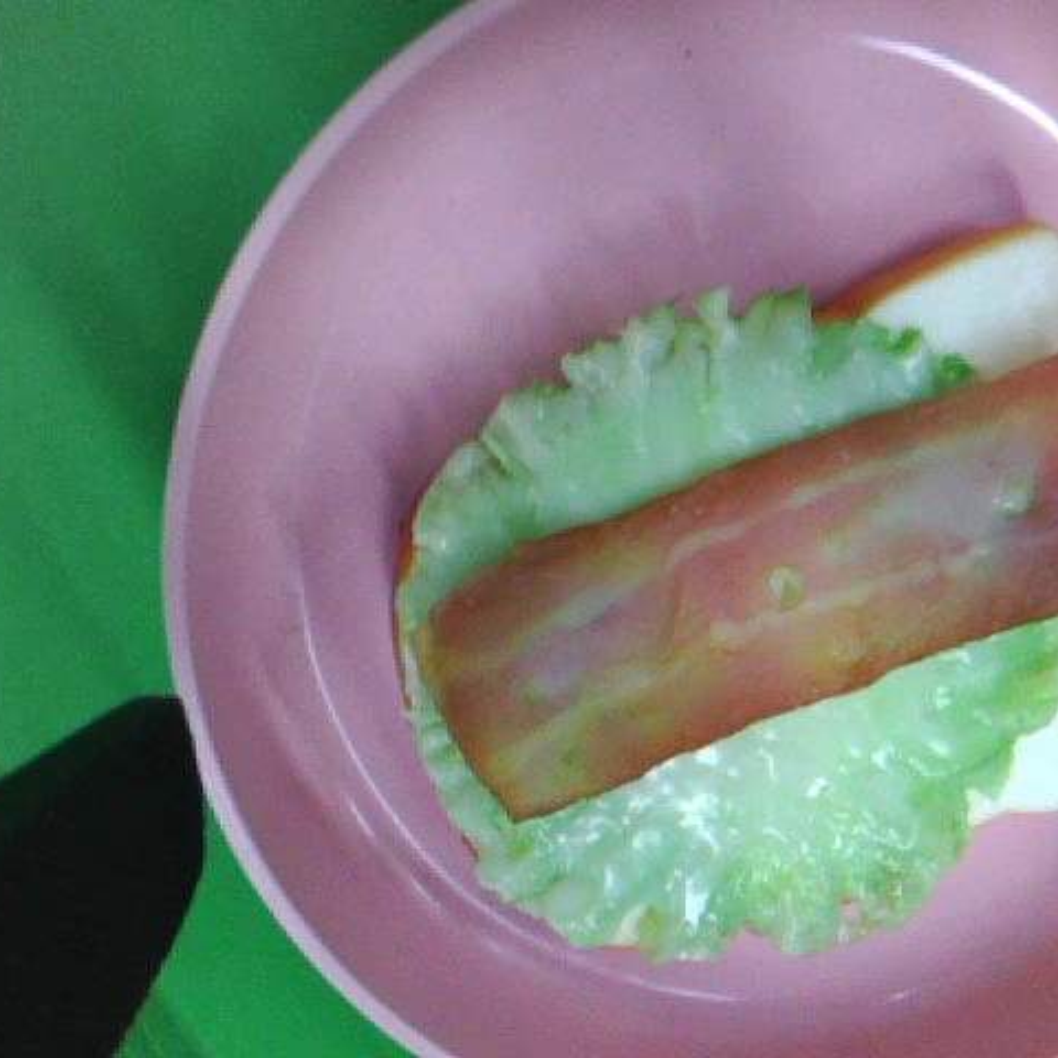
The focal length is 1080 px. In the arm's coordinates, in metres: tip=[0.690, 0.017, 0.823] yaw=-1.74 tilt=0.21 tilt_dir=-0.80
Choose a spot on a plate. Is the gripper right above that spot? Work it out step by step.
Plate: at (558, 166)
Spot straight below the gripper: (589, 621)
Error right in the image ≈ -0.004 m
Error up in the image ≈ 0.070 m
Image right, in the arm's axes = (cos(yaw), sin(yaw)) = (cos(-1.74), sin(-1.74)) = (-0.168, -0.986)
Image up, in the arm's axes = (-sin(yaw), cos(yaw)) = (0.986, -0.168)
Move = error right × image right + error up × image up = -0.004 × (-0.168, -0.986) + 0.070 × (0.986, -0.168) = (0.070, -0.008) m
Goal = tip + move = (0.690, 0.017) + (0.070, -0.008) = (0.760, 0.009) m
Distance to move = √(0.070² + (-0.008)²) = 0.070 m
Lined up (within 0.02 m)? 0.070 ≥ 0.02, so no
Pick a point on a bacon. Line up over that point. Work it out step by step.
Bacon: at (907, 534)
Spot straight below the gripper: (589, 621)
Error right in the image ≈ 0.049 m
Error up in the image ≈ 0.014 m
Image right, in the arm's axes = (cos(yaw), sin(yaw)) = (cos(-1.74), sin(-1.74)) = (-0.168, -0.986)
Image up, in the arm's axes = (-sin(yaw), cos(yaw)) = (0.986, -0.168)
Move = error right × image right + error up × image up = 0.049 × (-0.168, -0.986) + 0.014 × (0.986, -0.168) = (0.006, -0.051) m
Goal = tip + move = (0.690, 0.017) + (0.006, -0.051) = (0.696, -0.034) m
Distance to move = √(0.006² + (-0.051)²) = 0.051 m
Already lined up (within 0.02 m)? 0.051 ≥ 0.02, so no
